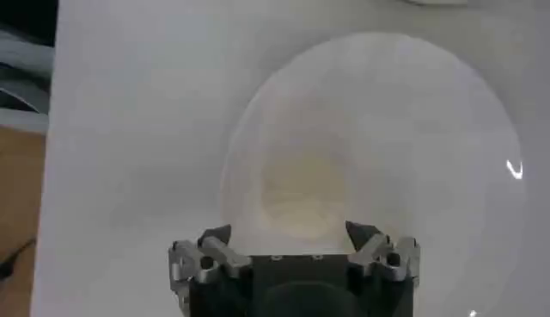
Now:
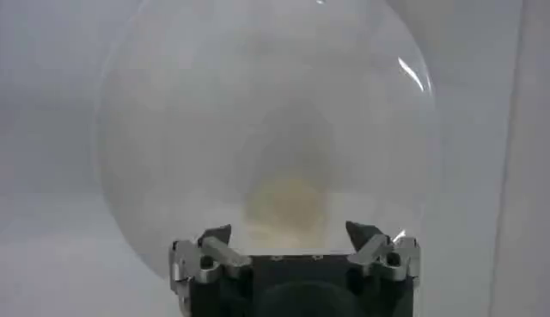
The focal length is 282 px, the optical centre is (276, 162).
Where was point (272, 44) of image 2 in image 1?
[372, 110]
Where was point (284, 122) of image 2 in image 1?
[378, 181]
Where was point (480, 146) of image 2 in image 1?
out of view
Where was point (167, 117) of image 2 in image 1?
[278, 174]
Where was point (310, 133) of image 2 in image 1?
[401, 192]
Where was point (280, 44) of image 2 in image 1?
[379, 110]
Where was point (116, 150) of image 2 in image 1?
[236, 203]
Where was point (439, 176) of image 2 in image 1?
[522, 235]
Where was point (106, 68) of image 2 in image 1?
[236, 133]
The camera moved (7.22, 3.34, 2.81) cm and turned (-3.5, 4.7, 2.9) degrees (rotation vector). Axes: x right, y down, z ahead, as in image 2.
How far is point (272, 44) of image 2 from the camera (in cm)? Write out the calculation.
In image 1: (372, 110)
Lens distortion: small
Without the rotation = (372, 110) rotated by (3.5, -4.7, -2.9) degrees = (345, 89)
Shift in x = 345 - 272 = 73 px
Pixels from centre = 345 - 276 = 69 px
Depth = (focal length · move right - pixels from centre · move ahead) / shift = (282 · 7.22 - 69 · 2.81) / 73 = (2036.04 - 193.89) / 73 = 1842.15 / 73 = 25.2 cm
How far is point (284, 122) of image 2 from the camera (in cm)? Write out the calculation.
In image 1: (378, 181)
Lens distortion: small
Without the rotation = (378, 181) rotated by (3.5, -4.7, -2.9) degrees = (353, 159)
Shift in x = 353 - 284 = 69 px
Pixels from centre = 353 - 276 = 77 px
Depth = (focal length · move right - pixels from centre · move ahead) / shift = (282 · 7.22 - 77 · 2.81) / 69 = (2036.04 - 216.37) / 69 = 1819.67 / 69 = 26.4 cm
